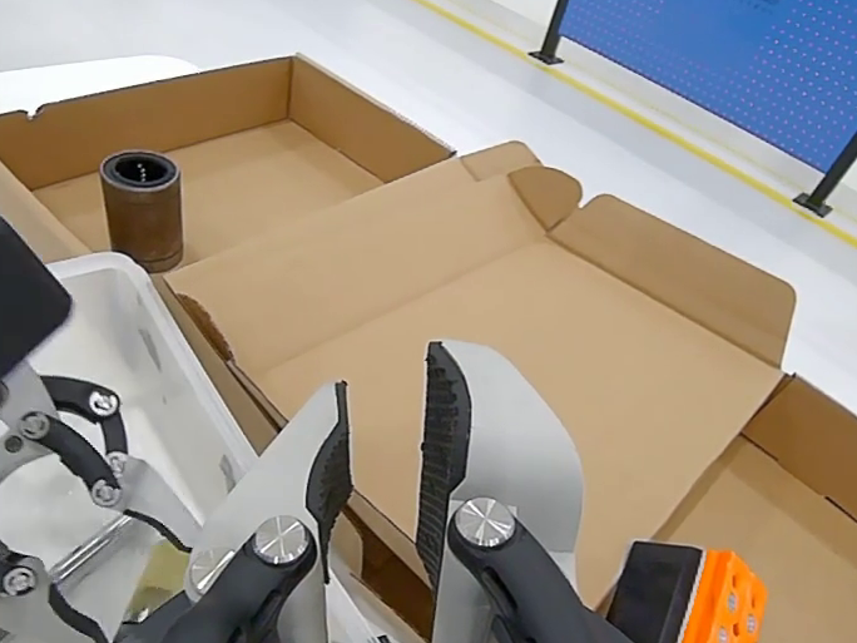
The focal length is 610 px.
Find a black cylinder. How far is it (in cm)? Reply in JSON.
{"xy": [139, 186], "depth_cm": 40.3}
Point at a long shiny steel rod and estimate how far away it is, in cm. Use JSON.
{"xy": [73, 567], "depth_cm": 29.2}
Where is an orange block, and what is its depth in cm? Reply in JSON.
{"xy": [719, 636], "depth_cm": 24.2}
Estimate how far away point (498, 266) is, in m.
0.45
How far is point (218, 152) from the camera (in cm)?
55.4
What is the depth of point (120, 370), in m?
0.36
